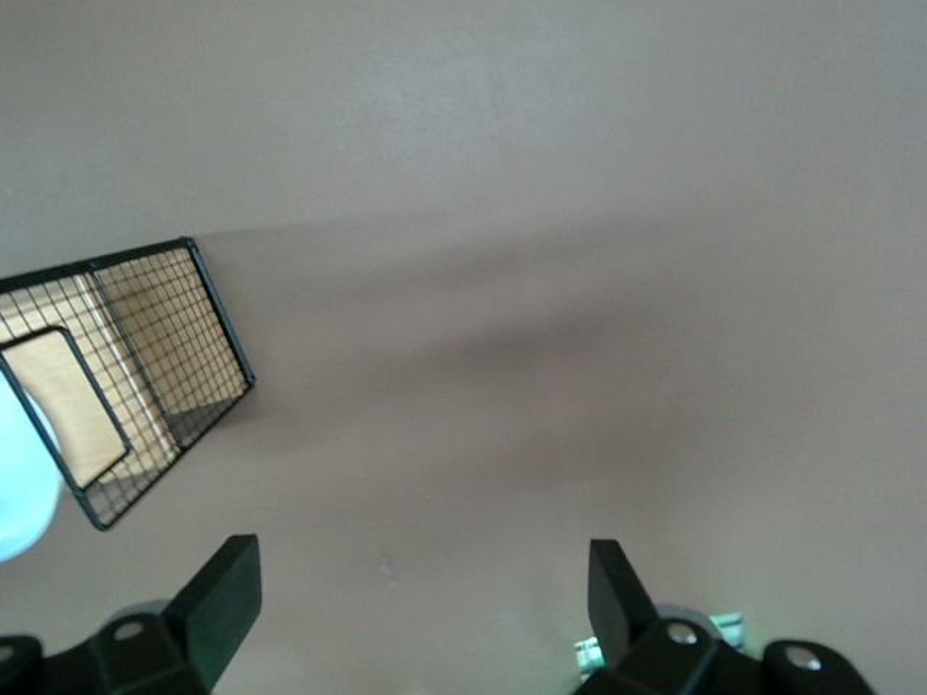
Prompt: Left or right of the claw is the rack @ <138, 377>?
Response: left

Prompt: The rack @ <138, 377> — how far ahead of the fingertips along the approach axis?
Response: 25.2 centimetres

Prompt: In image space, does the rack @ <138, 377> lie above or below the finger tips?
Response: above

